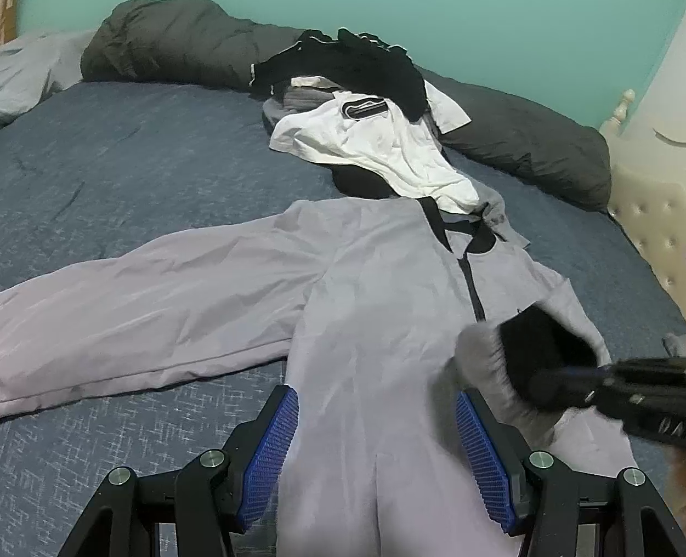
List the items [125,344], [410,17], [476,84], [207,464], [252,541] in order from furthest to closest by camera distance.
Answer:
1. [476,84]
2. [410,17]
3. [125,344]
4. [252,541]
5. [207,464]

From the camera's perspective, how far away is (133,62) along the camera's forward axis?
0.658 m

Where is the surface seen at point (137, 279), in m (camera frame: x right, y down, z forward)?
(-0.204, -0.002, 0.290)

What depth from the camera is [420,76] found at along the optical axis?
0.806m

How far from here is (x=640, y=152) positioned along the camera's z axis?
0.876 m

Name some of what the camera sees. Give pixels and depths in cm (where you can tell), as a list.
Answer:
- dark blue bedspread (101,148)
- light grey jacket (364,279): 38.6 cm
- soft white T-shirt (375,142): 66.2 cm

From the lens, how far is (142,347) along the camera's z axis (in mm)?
246

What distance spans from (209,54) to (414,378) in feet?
2.926

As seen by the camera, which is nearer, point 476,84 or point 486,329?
point 486,329

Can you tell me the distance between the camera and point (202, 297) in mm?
300

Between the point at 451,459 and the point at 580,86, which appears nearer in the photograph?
the point at 451,459

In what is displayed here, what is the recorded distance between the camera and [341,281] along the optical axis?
0.372 m

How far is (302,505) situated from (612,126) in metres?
1.667

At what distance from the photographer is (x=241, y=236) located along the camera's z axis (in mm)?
368

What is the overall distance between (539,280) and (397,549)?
497mm

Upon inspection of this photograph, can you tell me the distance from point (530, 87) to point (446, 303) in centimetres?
114.4

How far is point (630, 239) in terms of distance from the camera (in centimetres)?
92.5

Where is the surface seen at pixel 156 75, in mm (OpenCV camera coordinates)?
(-527, -563, 704)
